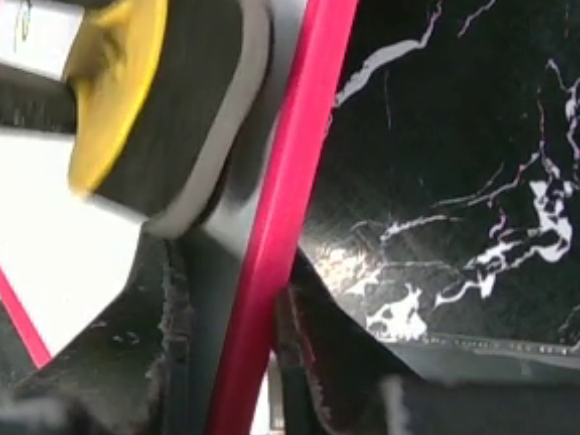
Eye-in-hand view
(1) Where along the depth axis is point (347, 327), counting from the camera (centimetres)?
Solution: 10.0 centimetres from the camera.
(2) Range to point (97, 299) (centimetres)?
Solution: That's 18.6 centimetres.
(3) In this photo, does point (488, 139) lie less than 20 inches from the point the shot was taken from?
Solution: yep
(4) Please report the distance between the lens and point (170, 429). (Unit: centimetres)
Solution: That's 7.3 centimetres.
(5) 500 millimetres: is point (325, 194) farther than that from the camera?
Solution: nope
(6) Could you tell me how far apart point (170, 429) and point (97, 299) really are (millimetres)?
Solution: approx 118 millimetres
